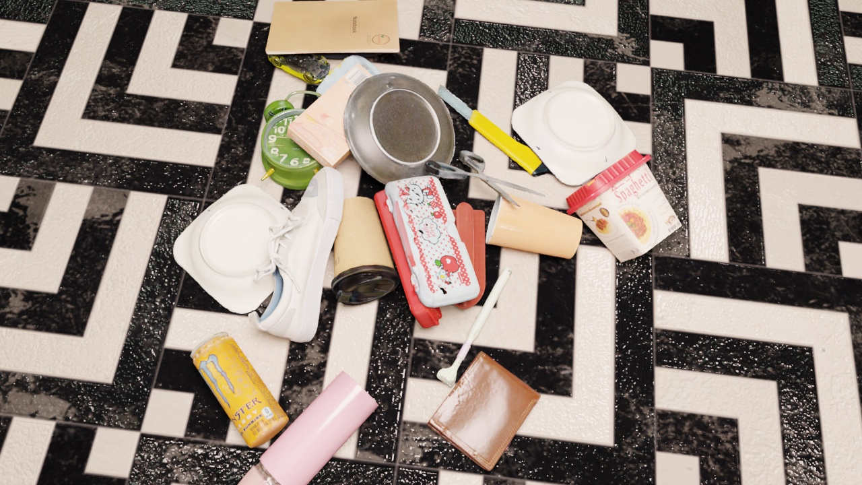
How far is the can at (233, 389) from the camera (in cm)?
79.1
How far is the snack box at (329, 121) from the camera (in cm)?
89.8
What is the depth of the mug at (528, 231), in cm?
87.8
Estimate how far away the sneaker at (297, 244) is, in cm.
83.0
